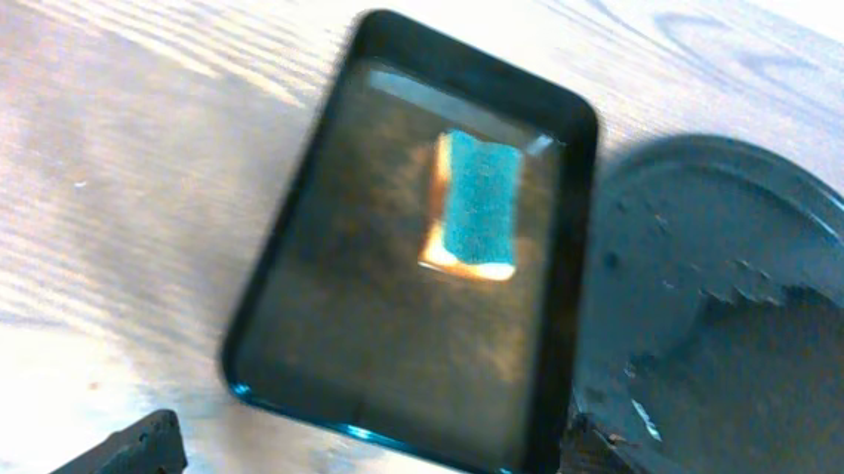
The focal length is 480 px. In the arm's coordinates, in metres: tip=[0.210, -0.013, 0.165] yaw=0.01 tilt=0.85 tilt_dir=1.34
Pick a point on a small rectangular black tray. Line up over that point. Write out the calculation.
Small rectangular black tray: at (402, 354)
Where the gripper would land: (283, 445)
Error right in the picture ~ 0.065 m
Error up in the picture ~ 0.051 m
Picture right, in the arm's axes = (cos(yaw), sin(yaw)) = (cos(0.01), sin(0.01)) = (1.000, 0.010)
Picture up, in the arm's axes = (-sin(yaw), cos(yaw)) = (-0.010, 1.000)
Move = error right * picture right + error up * picture up = 0.065 * (1.000, 0.010) + 0.051 * (-0.010, 1.000) = (0.064, 0.052) m
Goal = tip + move = (0.210, -0.013) + (0.064, 0.052) = (0.274, 0.039) m
Length of the move = sqrt(0.064**2 + 0.052**2) = 0.082 m
Already lined up (within 0.02 m)? 0.082 >= 0.02, so no
